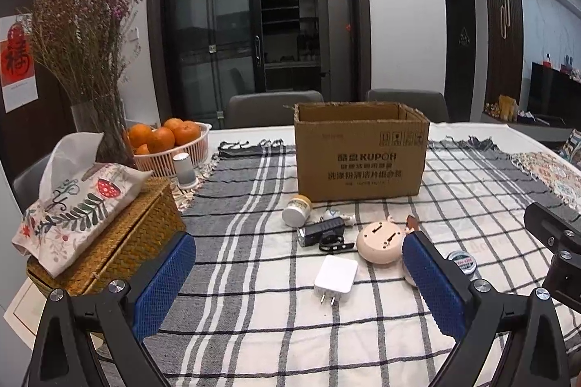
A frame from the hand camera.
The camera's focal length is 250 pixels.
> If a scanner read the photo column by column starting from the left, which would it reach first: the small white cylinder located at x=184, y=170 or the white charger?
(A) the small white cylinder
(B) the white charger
A
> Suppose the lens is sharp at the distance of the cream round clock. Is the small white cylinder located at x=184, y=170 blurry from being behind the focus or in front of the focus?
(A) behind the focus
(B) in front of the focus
A
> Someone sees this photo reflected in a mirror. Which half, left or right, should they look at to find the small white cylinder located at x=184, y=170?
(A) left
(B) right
B
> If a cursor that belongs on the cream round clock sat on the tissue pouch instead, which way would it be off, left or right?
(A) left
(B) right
A
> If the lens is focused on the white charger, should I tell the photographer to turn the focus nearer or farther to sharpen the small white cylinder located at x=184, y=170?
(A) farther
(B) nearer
A
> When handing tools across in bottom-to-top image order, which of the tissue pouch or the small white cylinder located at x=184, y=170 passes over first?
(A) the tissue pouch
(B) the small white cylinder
A
